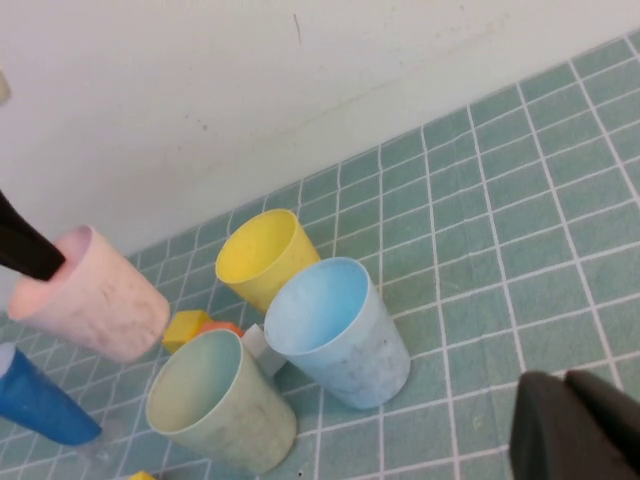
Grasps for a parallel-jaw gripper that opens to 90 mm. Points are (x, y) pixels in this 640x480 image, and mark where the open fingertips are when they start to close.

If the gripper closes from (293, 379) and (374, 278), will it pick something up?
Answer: Yes

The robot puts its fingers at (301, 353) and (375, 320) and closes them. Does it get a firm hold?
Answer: No

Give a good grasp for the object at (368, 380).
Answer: [[286, 373], [387, 287]]

